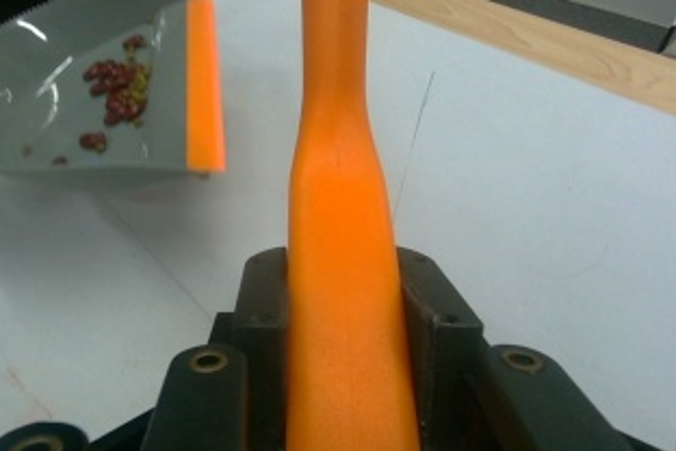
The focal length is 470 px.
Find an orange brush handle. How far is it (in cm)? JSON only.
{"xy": [349, 439], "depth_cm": 7.5}
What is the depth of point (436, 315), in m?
0.077
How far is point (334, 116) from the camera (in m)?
0.115
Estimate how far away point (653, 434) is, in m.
0.188
